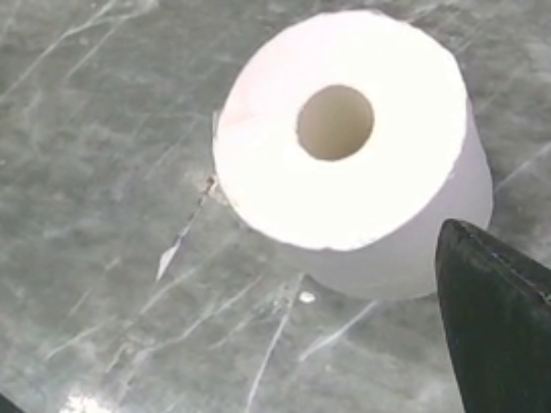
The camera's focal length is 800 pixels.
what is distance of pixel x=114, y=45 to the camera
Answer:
526 millimeters
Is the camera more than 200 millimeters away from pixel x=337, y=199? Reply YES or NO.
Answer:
YES
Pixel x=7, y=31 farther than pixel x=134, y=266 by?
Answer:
97 millimeters
